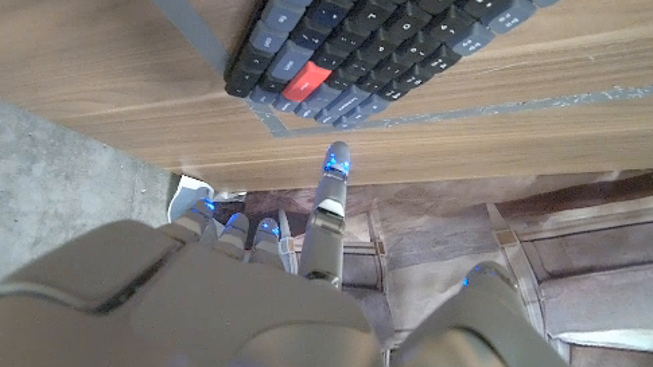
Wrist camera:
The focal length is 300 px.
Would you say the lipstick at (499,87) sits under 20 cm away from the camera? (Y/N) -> I can't answer that: there isn't a lipstick in the photo.
what is distance between point (648,140) and point (462,202)
Tell me briefly. -> Close to 21.0 cm.
Where along the depth axis is point (370,273), counting from the camera? Tell me briefly. -> That's 50.3 cm.
Does the photo show a keyboard? (Y/N) -> Y
